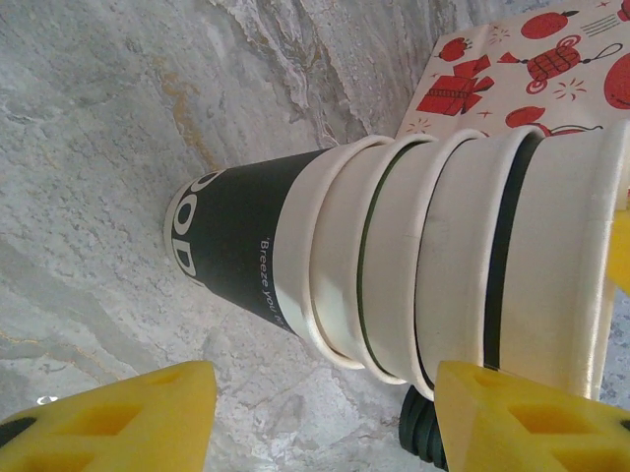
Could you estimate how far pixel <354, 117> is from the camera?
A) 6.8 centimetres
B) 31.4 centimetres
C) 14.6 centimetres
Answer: B)
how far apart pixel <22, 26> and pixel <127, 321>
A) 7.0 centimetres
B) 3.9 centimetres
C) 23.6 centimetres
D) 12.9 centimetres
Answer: D)
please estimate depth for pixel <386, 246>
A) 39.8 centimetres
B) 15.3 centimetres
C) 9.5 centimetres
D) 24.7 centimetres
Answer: C)
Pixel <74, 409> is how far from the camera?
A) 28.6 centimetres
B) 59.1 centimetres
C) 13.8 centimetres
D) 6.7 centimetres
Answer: D)
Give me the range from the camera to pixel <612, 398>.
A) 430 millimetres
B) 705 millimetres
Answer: B)
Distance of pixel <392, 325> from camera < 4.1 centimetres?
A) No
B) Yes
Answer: A)
